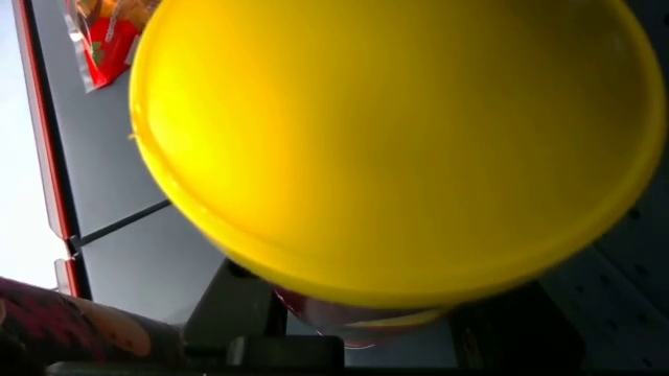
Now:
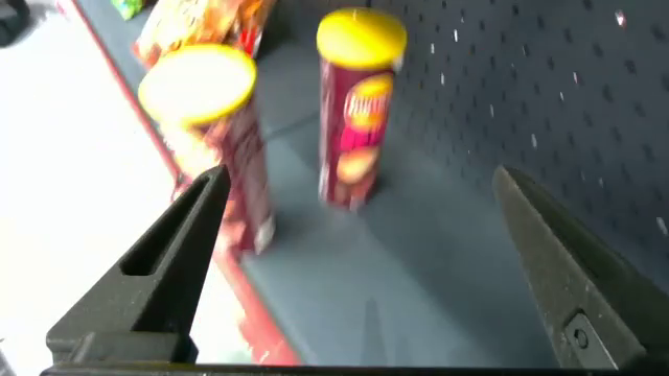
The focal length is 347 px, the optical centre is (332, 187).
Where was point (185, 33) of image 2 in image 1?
out of view
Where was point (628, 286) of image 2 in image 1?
on the gripper
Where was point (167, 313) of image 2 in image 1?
on the gripper
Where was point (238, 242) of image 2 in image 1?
out of view
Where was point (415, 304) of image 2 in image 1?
out of view
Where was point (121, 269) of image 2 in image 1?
on the gripper
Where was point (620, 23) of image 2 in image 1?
out of view
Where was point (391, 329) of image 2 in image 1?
out of view
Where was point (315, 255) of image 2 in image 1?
out of view
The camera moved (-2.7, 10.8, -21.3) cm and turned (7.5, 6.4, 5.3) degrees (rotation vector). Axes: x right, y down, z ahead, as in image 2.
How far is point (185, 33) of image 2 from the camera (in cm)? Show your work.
Same point in image 1: out of view, so can't triangulate
Depth by eye ≈ 52.1 cm
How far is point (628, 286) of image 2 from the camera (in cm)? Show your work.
Same point in image 1: it moves with the camera, so can't triangulate
Depth by eye ≈ 7.3 cm
